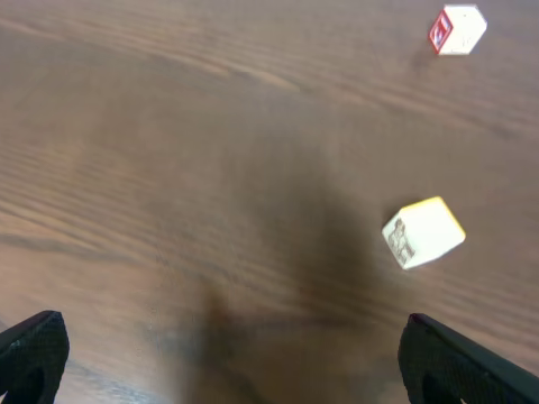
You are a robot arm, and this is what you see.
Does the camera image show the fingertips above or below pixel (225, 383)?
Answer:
In the camera image, the fingertips are above pixel (225, 383).
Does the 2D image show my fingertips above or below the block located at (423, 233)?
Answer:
In the 2D image, the fingertips are below the block located at (423, 233).
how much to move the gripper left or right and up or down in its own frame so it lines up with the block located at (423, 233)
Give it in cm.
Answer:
It's 11.4 centimetres to the right and 3.8 centimetres down.
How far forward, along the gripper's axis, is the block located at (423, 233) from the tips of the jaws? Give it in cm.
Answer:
Around 11.3 centimetres to go.
